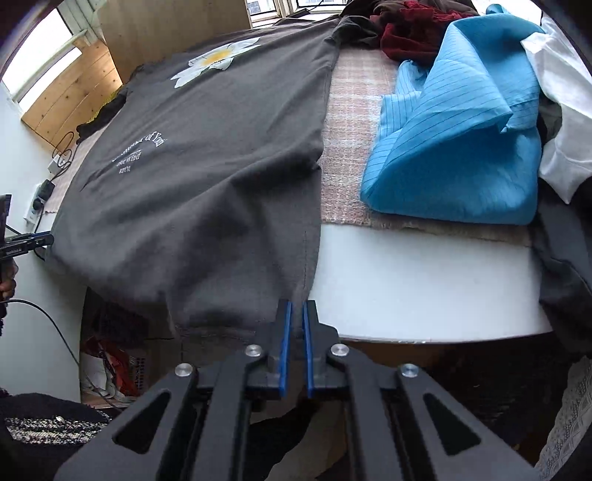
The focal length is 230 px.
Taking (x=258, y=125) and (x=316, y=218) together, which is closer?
(x=316, y=218)

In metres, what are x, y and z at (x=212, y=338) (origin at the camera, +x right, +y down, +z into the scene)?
(-0.056, 0.061, 0.135)

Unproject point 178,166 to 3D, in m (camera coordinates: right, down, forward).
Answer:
(-0.113, -0.077, 0.188)

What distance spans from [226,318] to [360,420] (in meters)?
0.104

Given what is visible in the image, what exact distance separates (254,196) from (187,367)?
0.120 meters

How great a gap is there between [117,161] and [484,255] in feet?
1.361

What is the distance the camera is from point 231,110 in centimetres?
20.5

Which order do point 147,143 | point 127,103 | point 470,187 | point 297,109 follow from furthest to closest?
1. point 127,103
2. point 147,143
3. point 297,109
4. point 470,187

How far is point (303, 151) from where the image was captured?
0.155 meters

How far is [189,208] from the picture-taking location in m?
0.154

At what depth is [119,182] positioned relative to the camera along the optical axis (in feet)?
0.679

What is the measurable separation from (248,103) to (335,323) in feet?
0.738

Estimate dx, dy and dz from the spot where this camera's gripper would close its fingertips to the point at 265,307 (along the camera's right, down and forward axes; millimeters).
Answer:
(-20, -1, 1)

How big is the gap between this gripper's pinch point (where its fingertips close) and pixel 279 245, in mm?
41

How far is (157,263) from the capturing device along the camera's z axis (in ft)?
0.487

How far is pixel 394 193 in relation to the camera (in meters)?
0.122

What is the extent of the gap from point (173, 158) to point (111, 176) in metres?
0.122

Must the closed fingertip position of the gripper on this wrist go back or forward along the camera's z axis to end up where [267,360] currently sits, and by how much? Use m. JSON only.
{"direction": "back", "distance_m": 0.052}

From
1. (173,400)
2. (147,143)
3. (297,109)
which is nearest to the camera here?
(173,400)

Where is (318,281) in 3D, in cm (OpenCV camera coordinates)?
(1.3, 2.1, 13.7)

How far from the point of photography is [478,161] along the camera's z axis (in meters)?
0.099

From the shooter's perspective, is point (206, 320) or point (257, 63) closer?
point (206, 320)

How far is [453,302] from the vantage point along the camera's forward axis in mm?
115

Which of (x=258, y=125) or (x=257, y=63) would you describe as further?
(x=257, y=63)

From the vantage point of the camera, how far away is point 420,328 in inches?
4.54

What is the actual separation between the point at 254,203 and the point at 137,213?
123mm

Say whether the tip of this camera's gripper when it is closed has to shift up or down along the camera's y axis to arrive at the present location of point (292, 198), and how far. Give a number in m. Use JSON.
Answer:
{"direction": "up", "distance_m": 0.070}
